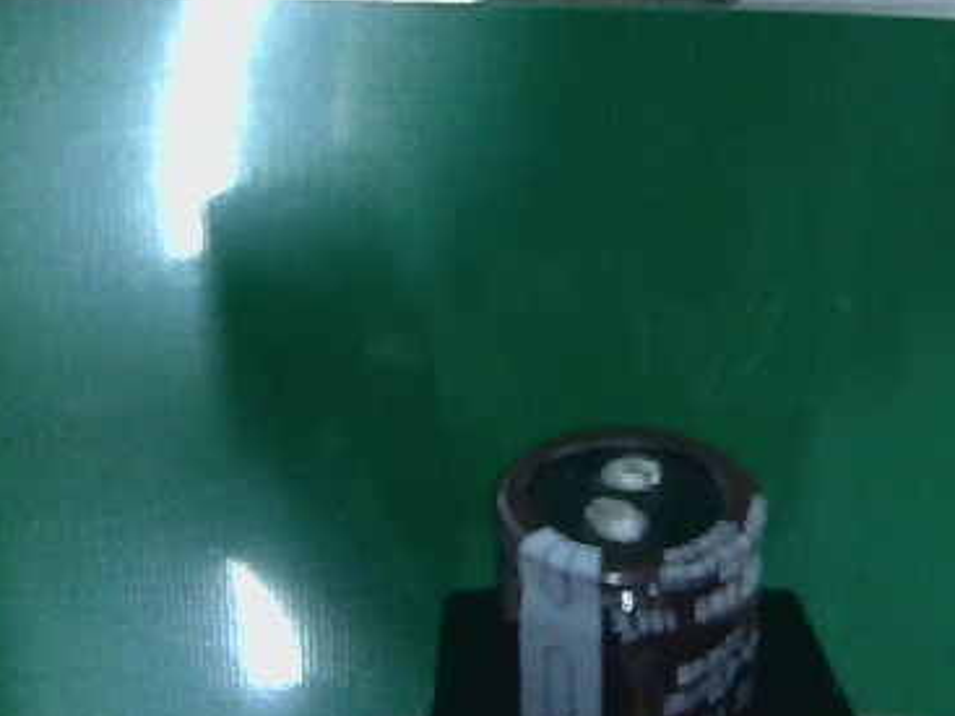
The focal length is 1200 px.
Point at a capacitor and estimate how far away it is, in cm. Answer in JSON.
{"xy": [631, 527], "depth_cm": 13.5}
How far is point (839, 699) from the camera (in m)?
0.128
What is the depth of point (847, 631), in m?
0.186
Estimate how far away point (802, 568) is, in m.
0.182
